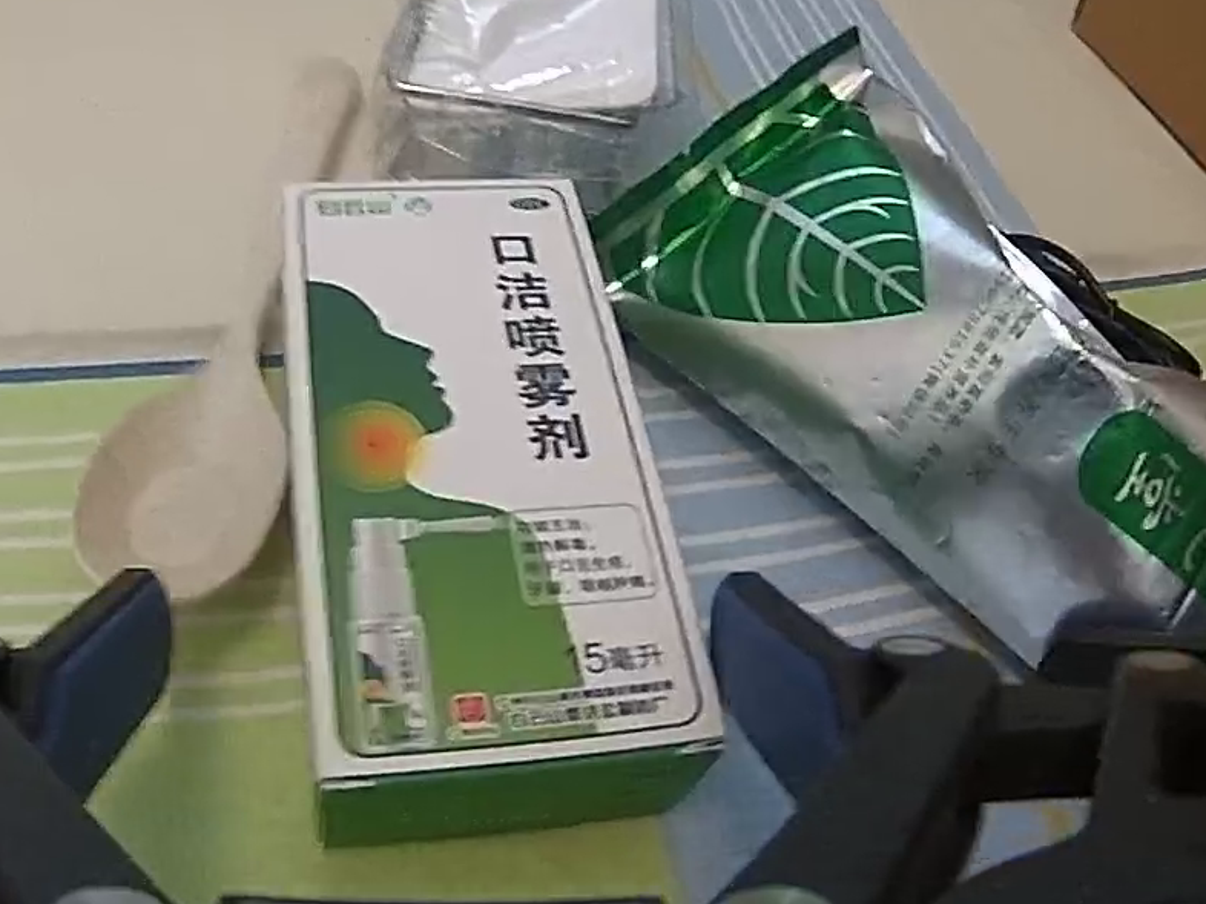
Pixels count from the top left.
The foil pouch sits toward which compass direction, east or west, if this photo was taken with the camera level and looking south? west
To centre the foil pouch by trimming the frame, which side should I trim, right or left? left
